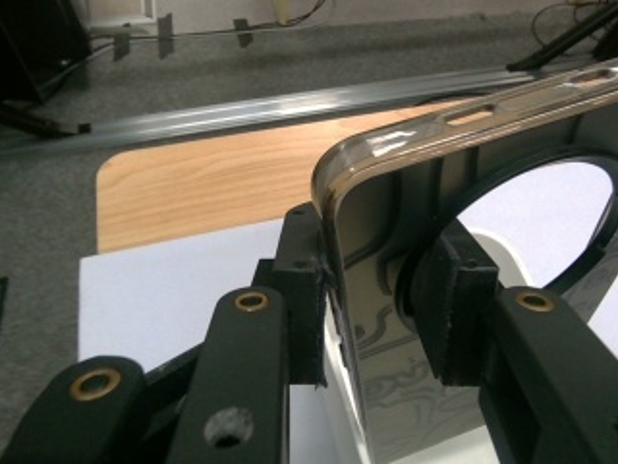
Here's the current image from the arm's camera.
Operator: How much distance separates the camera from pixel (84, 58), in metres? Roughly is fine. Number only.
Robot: 1.38
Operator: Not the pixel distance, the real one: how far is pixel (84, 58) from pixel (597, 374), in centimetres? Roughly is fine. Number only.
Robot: 164
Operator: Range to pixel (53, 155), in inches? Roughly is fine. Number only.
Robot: 47
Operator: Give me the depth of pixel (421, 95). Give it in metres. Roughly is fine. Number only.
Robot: 1.34
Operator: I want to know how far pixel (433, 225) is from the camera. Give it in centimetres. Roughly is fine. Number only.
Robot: 9
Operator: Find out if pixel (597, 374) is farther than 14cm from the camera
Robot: No.
